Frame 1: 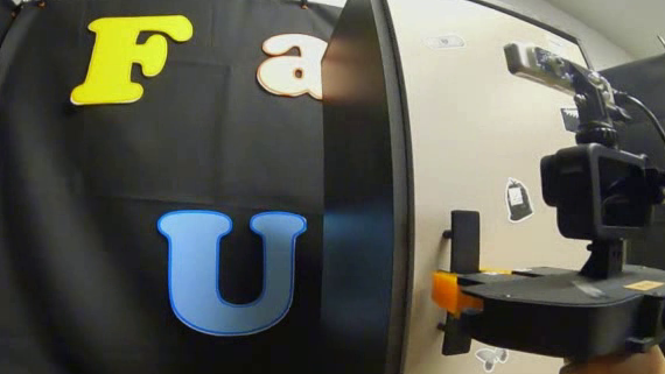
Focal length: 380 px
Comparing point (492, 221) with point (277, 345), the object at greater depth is point (277, 345).
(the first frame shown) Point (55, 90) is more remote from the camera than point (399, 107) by 33 cm.
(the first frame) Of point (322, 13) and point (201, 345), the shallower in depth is point (201, 345).
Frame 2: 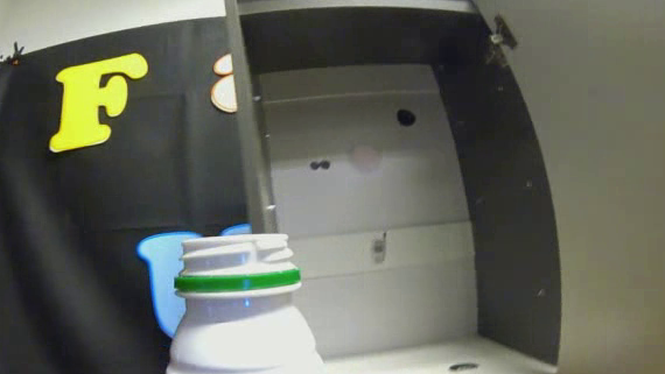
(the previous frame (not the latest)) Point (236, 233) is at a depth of 78 cm.
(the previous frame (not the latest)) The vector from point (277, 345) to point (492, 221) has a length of 59 cm.
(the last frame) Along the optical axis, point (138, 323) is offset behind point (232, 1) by 28 cm.
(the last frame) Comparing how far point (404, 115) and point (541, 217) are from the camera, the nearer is point (541, 217).
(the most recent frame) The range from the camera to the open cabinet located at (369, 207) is 68 cm.
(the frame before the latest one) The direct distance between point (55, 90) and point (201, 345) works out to 80 cm.
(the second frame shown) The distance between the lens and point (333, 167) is 70 cm.
